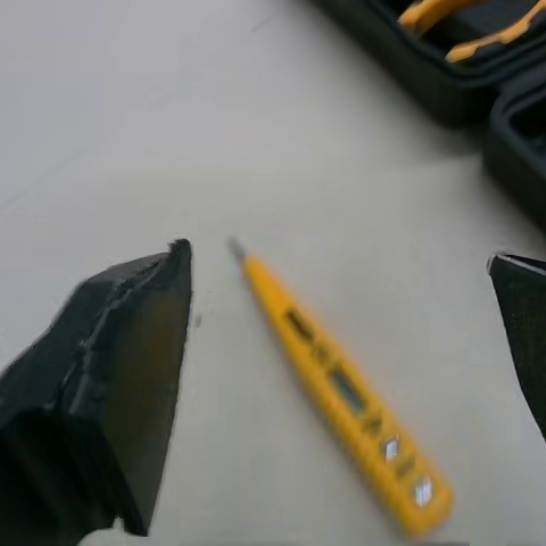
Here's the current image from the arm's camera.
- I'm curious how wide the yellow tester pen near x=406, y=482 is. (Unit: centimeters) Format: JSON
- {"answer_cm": 1.7}
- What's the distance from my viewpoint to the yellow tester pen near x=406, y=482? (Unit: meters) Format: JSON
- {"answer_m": 0.130}
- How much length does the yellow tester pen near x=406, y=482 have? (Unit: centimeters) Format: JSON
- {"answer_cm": 10.9}
